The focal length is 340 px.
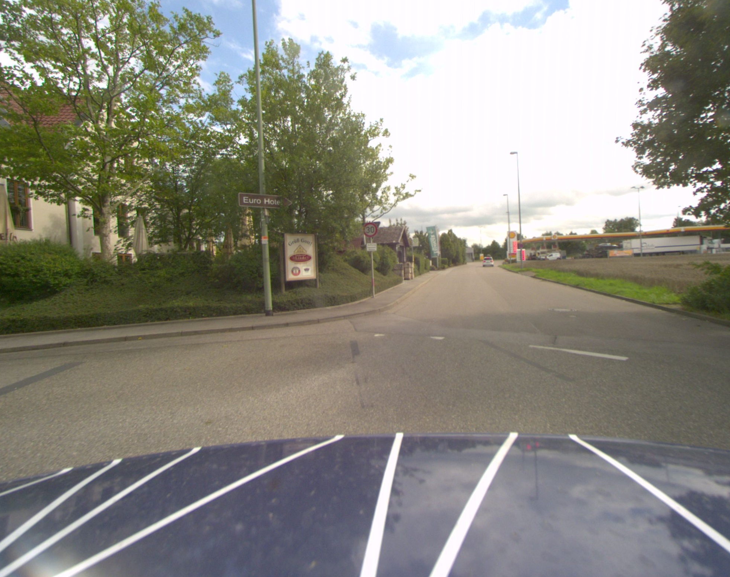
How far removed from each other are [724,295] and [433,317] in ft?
23.8

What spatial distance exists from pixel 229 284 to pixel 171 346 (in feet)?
9.53

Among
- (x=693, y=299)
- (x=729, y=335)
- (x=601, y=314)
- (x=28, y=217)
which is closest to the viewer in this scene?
(x=729, y=335)

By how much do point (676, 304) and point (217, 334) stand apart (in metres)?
13.0

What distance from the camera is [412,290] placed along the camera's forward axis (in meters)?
17.9

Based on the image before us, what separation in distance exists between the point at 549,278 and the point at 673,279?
906 centimetres

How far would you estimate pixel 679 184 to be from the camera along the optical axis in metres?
8.30

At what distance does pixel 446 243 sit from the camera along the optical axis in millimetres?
57302

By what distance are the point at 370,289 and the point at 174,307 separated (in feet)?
22.0

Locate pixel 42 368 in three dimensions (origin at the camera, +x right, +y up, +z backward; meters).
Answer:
(-5.46, -1.32, -6.55)

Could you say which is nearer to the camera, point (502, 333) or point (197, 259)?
point (502, 333)

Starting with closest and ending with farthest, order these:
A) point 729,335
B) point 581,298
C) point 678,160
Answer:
point 729,335
point 678,160
point 581,298

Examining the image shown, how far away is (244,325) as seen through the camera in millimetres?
9143

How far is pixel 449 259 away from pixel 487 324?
5121 centimetres

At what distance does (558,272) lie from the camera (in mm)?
24116

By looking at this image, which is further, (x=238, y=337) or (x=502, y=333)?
(x=238, y=337)

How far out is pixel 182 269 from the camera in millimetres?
10204

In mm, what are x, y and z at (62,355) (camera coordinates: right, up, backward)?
(-5836, -1269, -7409)

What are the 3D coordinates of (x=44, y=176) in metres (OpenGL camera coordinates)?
(-11.99, 4.31, -13.91)

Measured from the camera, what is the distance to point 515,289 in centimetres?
1794

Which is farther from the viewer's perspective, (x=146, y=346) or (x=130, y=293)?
(x=130, y=293)

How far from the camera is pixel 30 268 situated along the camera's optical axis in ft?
28.1

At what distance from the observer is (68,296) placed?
924 cm
